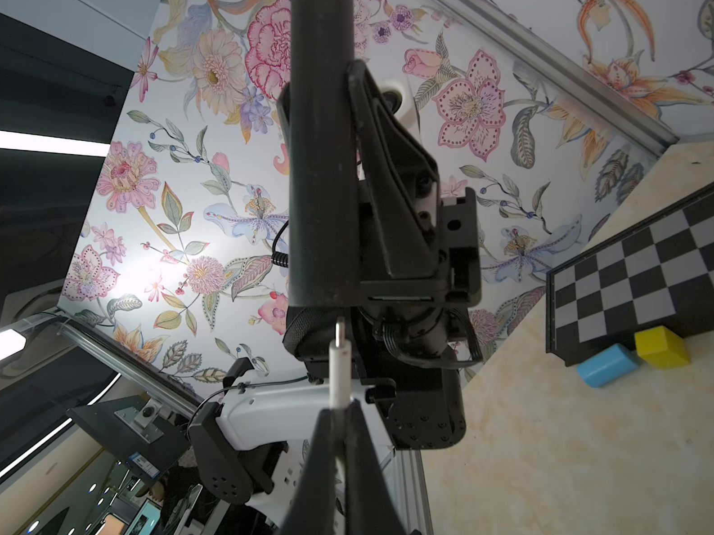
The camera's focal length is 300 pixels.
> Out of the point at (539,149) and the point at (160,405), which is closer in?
the point at (539,149)
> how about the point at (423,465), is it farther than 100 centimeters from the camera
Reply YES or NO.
NO
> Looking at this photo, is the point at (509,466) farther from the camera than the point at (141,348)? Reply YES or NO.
NO
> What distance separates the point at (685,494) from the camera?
29.9 centimeters
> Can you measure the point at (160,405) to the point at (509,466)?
79.2 centimeters
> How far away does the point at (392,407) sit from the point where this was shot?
24.0 centimeters
